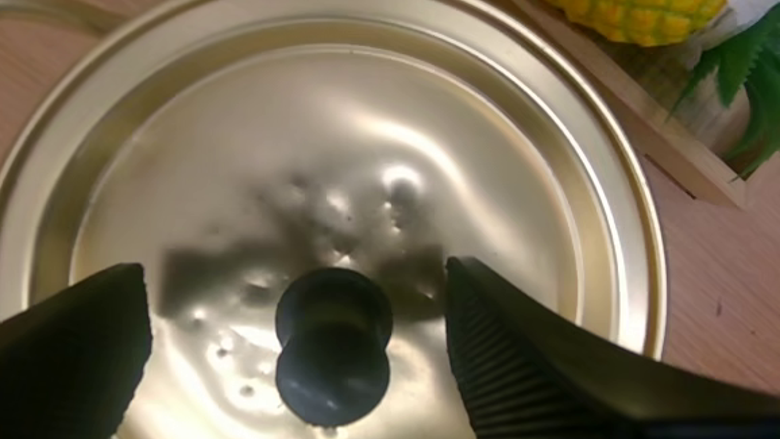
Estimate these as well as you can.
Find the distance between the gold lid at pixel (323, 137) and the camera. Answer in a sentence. Seen from the camera, the gold lid at pixel (323, 137) lies at a depth of 130 mm.
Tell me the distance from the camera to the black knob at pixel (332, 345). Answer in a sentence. From where the picture was taken, the black knob at pixel (332, 345) is about 100 mm away.
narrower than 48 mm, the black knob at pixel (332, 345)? Yes.
